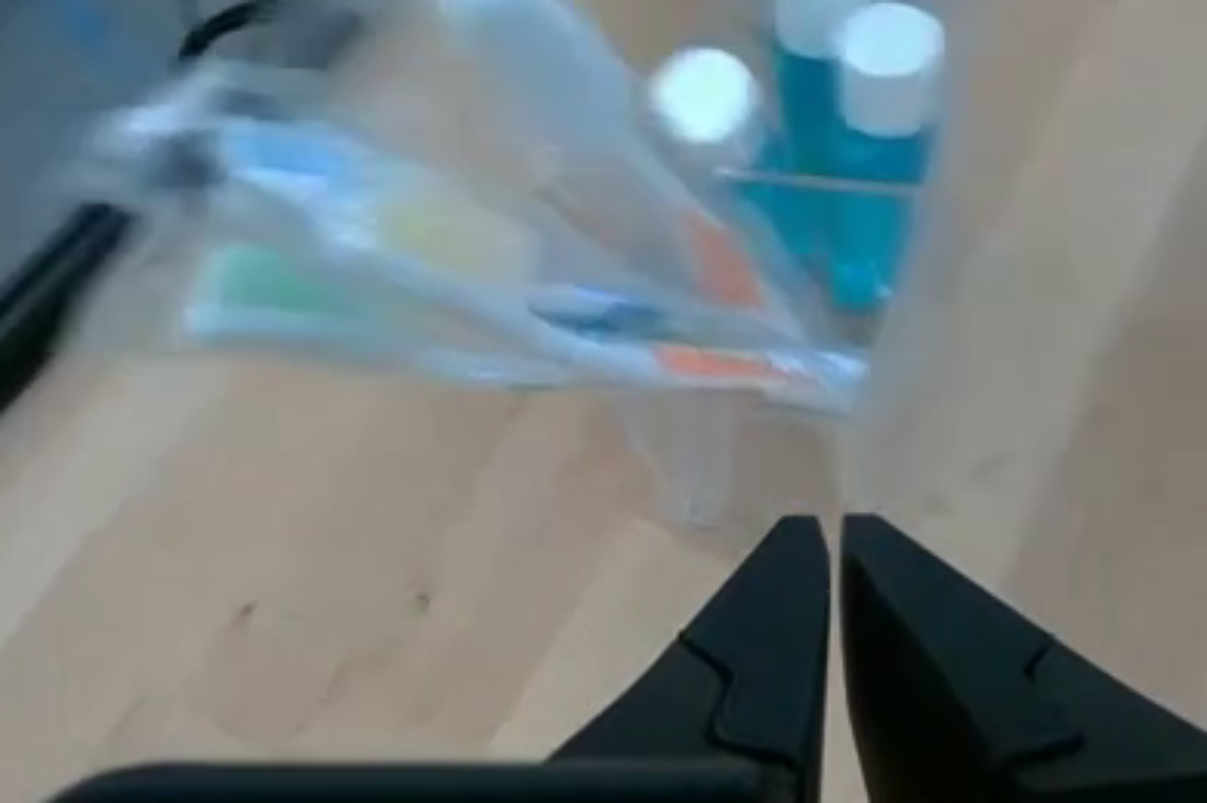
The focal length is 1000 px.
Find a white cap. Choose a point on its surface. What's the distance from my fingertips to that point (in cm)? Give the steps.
Where the fingertips would meet: at (823, 548), depth ≈ 11.0 cm
White cap: at (890, 38), depth ≈ 21.7 cm
Ahead = object depth - fingertip depth = 21.7 - 11.0 = 10.7 cm
Right of the fingertips ≈ 2.5 cm
Down from the fingertips ≈ -9.2 cm
Total distance = √(ahead² + right² + down²) = √(10.7² + 2.5² + (-9.2)²) = 14.3 cm
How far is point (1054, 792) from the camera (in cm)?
5.4
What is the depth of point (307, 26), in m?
0.383
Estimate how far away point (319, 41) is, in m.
0.381
